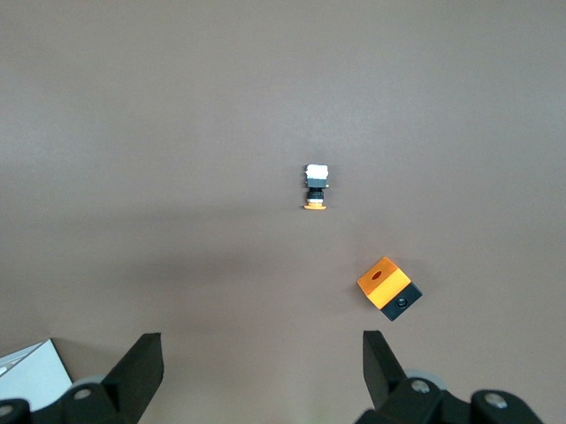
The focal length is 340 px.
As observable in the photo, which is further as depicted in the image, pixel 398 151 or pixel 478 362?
pixel 478 362

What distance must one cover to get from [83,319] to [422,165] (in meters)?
0.685

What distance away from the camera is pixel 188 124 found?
1.929 ft

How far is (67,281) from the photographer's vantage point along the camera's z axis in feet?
2.051

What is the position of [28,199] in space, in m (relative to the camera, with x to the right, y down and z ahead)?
(-0.455, -0.025, 0.602)

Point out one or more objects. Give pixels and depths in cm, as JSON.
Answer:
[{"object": "orange block", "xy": [386, 283], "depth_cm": 56.2}, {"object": "yellow-capped switch", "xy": [316, 187], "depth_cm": 58.9}]

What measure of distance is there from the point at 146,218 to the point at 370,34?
1.641ft

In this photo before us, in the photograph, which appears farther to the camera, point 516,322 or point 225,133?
point 516,322

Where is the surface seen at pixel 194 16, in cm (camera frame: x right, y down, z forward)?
(-15.0, -32.5, 56.0)

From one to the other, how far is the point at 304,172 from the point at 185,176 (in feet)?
0.689

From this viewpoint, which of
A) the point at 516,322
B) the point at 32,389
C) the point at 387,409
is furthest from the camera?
the point at 516,322

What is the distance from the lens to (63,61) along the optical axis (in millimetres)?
568

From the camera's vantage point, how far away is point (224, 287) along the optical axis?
24.95 inches

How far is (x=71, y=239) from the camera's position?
614 millimetres

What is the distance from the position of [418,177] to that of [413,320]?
27.1cm

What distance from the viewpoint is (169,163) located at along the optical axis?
23.53 inches

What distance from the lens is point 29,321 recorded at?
0.635 meters

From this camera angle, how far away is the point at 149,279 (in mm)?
628
